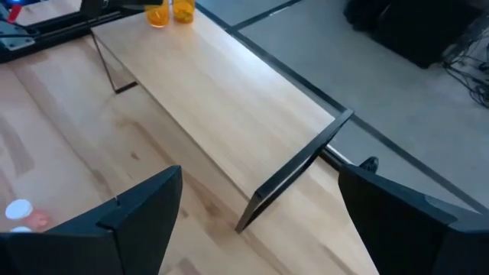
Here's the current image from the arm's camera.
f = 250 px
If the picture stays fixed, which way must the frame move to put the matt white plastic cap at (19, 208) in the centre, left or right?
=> left
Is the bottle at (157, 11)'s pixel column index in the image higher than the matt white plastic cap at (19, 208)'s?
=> yes
